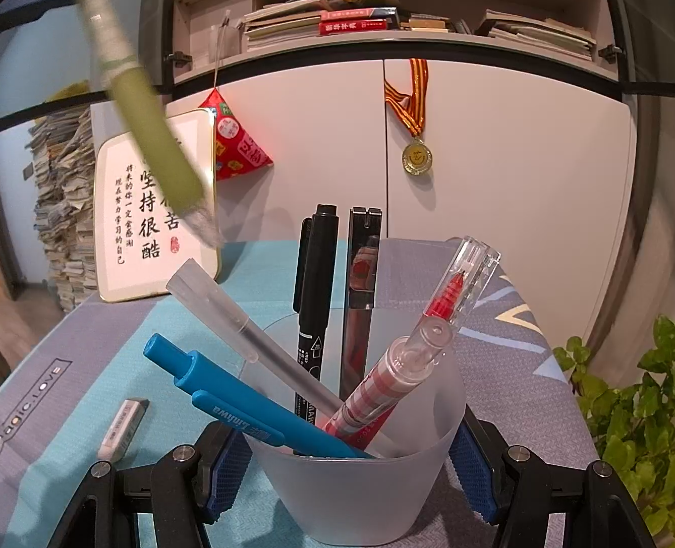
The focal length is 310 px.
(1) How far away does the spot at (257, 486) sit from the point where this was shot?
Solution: 13.8 cm.
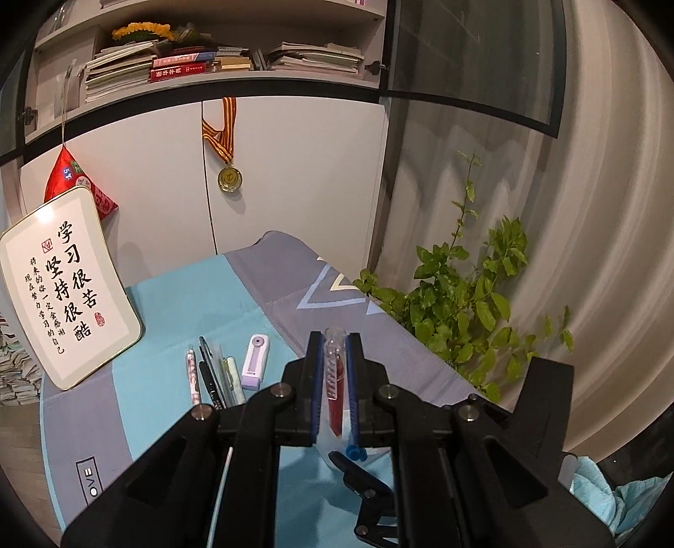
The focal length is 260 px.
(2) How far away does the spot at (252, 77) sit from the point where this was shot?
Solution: 44.7 cm.
